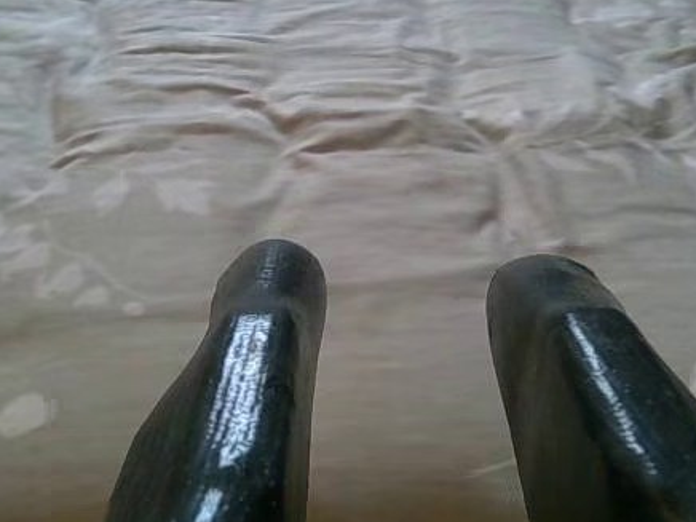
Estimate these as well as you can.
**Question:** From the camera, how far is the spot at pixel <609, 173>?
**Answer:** ~0.412 metres

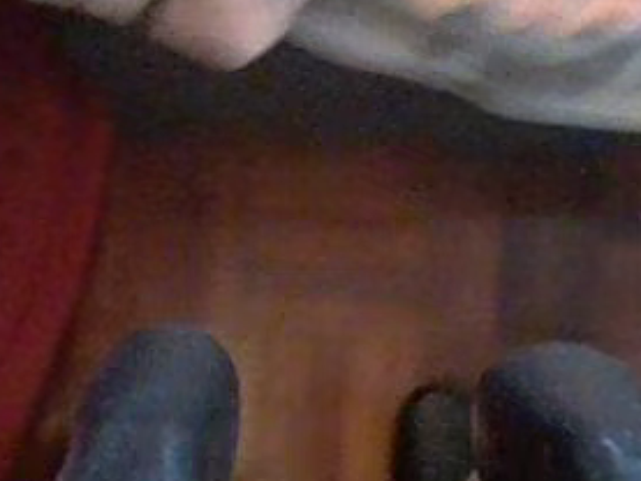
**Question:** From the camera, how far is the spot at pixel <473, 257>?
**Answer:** ~0.655 metres

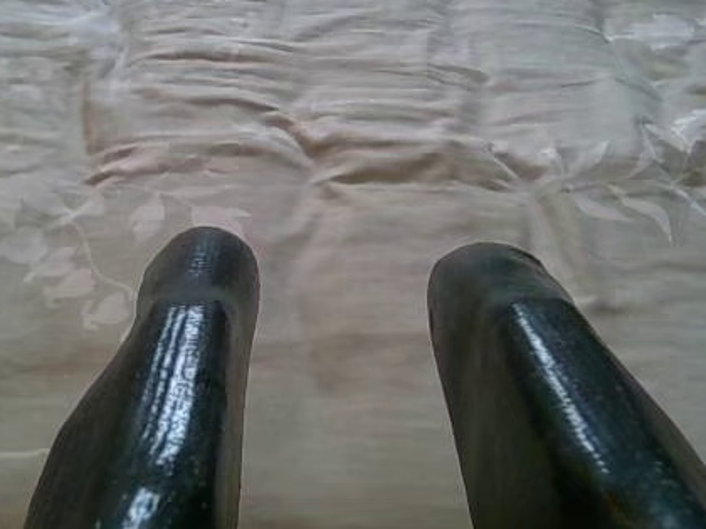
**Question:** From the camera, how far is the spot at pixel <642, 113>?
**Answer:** ~0.522 metres

